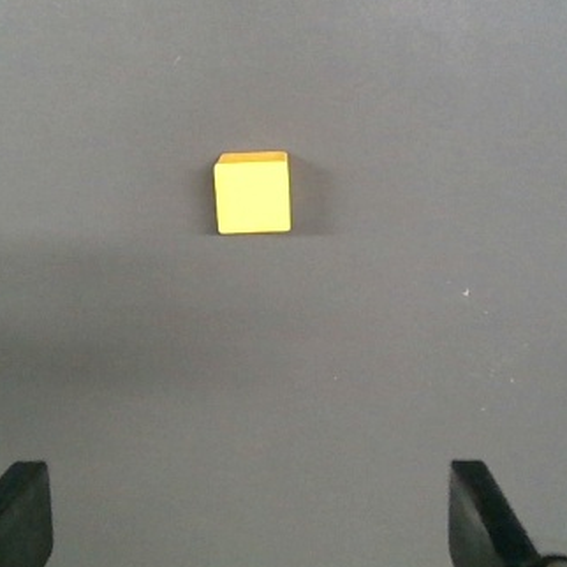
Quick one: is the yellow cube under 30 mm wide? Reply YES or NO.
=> NO
